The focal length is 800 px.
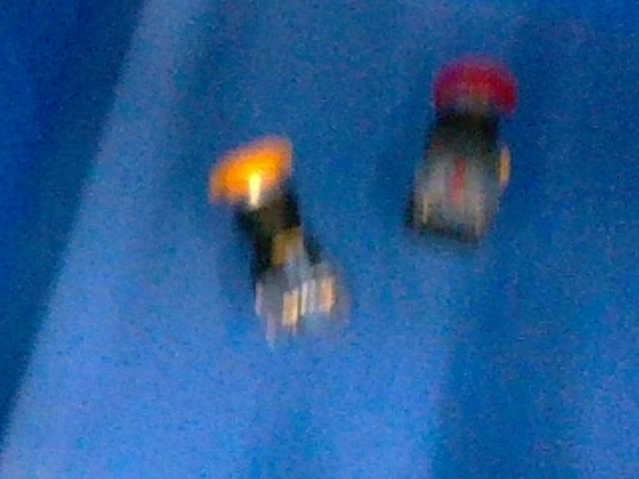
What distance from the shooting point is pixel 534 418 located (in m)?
0.354

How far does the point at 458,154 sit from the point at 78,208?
0.177 meters

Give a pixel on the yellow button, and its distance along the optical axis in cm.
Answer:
[272, 234], 35.0 cm

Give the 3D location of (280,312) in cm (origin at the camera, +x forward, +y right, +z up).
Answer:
(35.2, -1.7, -3.2)

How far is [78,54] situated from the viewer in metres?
0.401

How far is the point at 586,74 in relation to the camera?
445mm

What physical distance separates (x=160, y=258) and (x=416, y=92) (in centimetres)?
15.9

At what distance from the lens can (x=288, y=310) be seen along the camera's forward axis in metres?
0.350

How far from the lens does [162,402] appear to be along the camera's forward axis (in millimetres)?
333

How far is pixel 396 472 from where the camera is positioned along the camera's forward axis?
1.093 feet

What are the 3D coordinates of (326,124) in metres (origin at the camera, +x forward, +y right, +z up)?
(0.413, 0.002, 0.057)

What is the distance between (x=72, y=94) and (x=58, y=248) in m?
0.084

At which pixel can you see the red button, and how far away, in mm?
(466, 152), 378 mm

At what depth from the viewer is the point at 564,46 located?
45.2cm

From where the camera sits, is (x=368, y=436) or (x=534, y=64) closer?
(x=368, y=436)

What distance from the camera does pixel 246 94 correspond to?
418 mm

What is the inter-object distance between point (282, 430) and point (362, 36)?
0.718 feet
